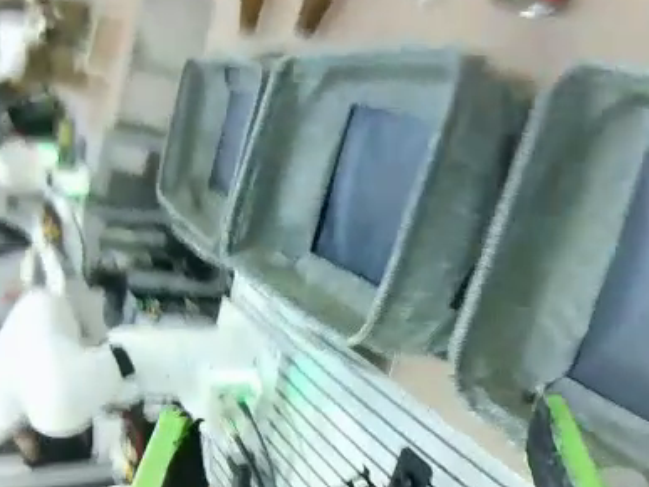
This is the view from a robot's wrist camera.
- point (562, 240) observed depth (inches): 15
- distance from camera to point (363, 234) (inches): 23
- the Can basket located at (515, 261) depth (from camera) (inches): 15
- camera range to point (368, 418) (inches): 31
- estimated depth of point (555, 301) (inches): 16
